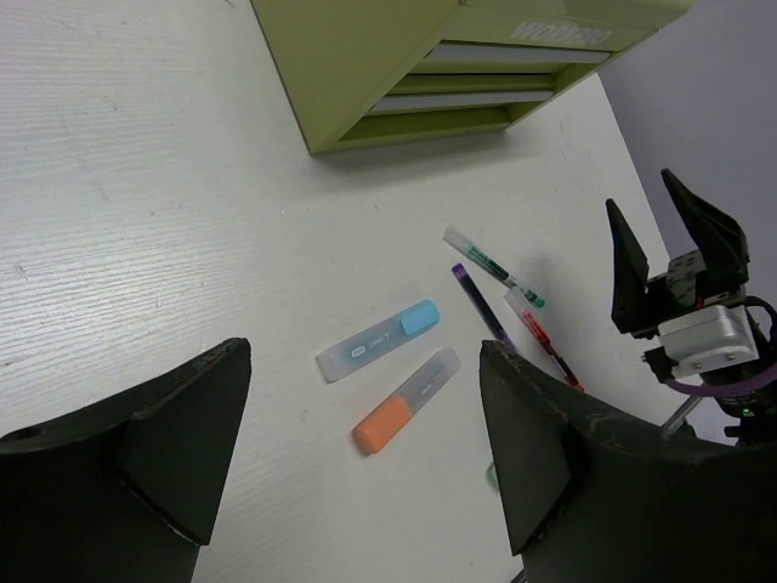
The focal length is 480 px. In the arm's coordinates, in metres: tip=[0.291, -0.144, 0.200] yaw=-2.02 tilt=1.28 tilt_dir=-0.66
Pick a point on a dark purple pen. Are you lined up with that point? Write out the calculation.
Dark purple pen: at (459, 272)
Going straight down, the gripper lands at: (198, 403)
Error right in the picture ≈ 0.219 m
Error up in the picture ≈ 0.133 m
Picture right, in the arm's axes = (cos(yaw), sin(yaw)) = (cos(-2.02), sin(-2.02)) = (-0.434, -0.901)
Picture up, in the arm's axes = (-sin(yaw), cos(yaw)) = (0.901, -0.434)
Move = error right × picture right + error up × picture up = 0.219 × (-0.434, -0.901) + 0.133 × (0.901, -0.434) = (0.025, -0.255) m
New position = tip + move = (0.291, -0.144) + (0.025, -0.255) = (0.316, -0.399) m
Length of the move = √(0.025² + (-0.255)²) = 0.256 m
Lined up (within 0.02 m)? 0.256 ≥ 0.02, so no
